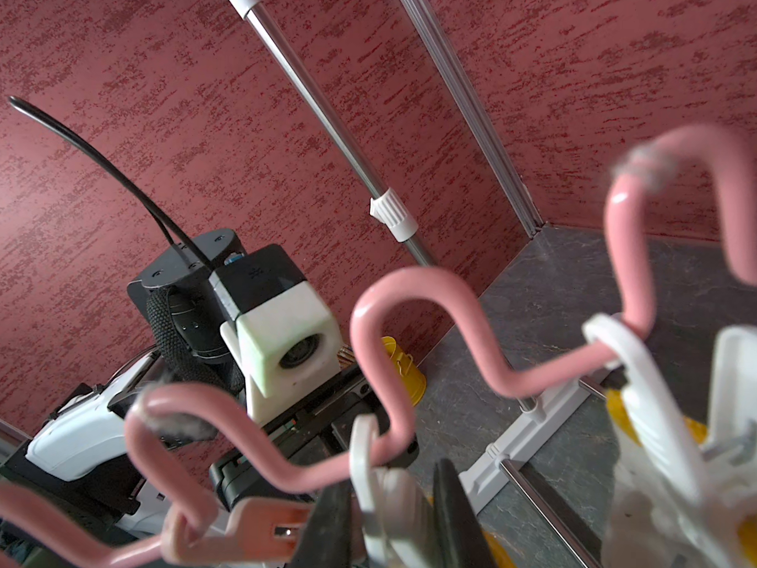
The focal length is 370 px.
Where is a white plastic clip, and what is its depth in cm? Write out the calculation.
Position in the image: (387, 208)
Edges: (379, 197), (408, 238)
Span in the image = √((408 - 379)² + (238 - 197)²) = 50 px
Physical span ≈ 5.1 cm
Distance = focal length × physical span / span in the image = 370 × 5.1 / 50 = 37.7 cm
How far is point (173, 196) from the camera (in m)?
0.65
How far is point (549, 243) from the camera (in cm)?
85.8
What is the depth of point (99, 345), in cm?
64.6
